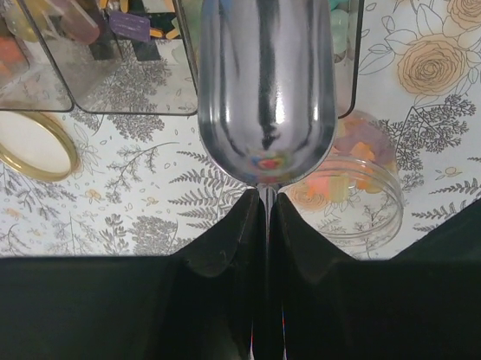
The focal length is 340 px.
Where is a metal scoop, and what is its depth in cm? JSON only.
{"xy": [264, 93], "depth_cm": 11.9}
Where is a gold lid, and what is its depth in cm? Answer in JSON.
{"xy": [23, 149], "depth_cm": 32.6}
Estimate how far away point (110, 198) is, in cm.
35.6
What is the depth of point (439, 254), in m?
0.326
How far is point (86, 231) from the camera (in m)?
0.410
